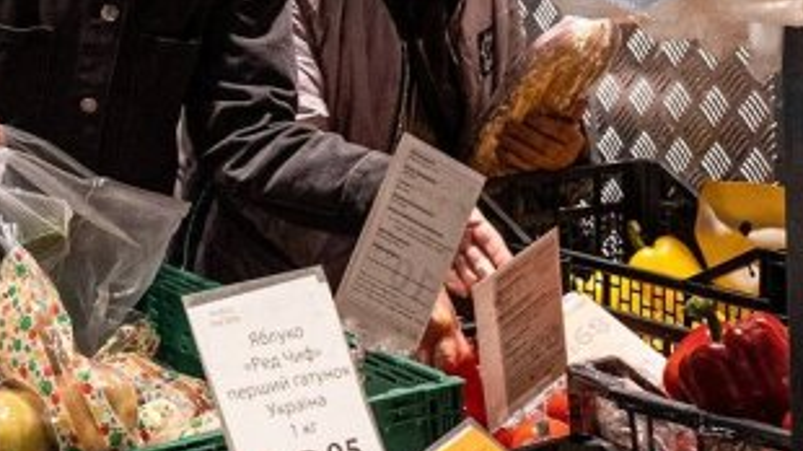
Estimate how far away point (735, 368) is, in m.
1.532
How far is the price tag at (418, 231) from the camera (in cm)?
159.9
